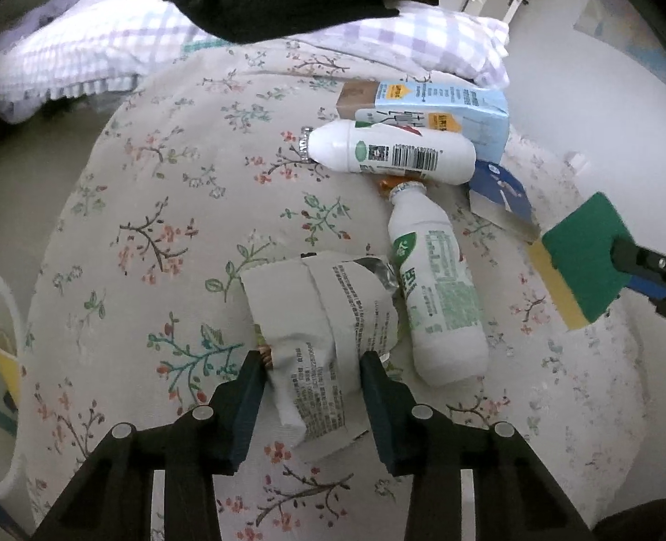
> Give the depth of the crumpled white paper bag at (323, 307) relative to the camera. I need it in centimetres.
11.2 cm.
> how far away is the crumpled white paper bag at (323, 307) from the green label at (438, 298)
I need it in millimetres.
54 mm.
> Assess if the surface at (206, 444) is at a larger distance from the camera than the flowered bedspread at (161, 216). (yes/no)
No.
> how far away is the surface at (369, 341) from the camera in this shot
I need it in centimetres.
11.3 cm.
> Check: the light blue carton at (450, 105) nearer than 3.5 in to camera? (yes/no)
No.
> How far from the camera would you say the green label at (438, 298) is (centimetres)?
12.4 cm.
